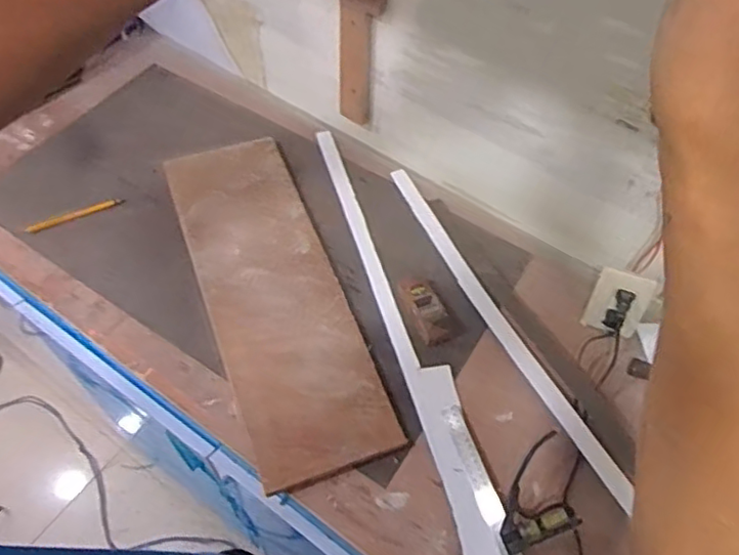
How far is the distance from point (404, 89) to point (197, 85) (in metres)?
0.47

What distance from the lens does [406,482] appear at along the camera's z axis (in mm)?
803

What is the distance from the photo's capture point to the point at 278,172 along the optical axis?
1.08 m

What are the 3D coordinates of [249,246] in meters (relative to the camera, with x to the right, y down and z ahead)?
(-0.195, -0.051, 0.997)

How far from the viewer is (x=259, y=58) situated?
46.50 inches

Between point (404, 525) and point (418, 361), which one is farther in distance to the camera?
point (418, 361)

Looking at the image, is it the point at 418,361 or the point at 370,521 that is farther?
the point at 418,361

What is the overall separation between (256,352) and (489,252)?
1.412ft

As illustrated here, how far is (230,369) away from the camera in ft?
2.83

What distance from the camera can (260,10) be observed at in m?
1.09

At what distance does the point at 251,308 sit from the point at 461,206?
0.41m

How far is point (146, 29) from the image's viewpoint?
1302mm

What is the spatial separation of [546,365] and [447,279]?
7.88 inches

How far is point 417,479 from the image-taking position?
80.5 centimetres

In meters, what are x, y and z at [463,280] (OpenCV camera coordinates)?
(0.150, 0.004, 0.985)

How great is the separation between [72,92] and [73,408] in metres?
0.85

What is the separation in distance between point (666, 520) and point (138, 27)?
1362mm

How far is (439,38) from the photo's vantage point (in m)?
0.90

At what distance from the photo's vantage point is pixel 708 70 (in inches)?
7.41

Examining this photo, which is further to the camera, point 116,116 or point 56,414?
point 56,414

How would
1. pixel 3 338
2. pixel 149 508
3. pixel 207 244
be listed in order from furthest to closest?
1. pixel 3 338
2. pixel 149 508
3. pixel 207 244

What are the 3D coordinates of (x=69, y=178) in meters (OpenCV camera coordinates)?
(-0.520, -0.171, 1.066)

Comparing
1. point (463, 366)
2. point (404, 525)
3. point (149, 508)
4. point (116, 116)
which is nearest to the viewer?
point (404, 525)
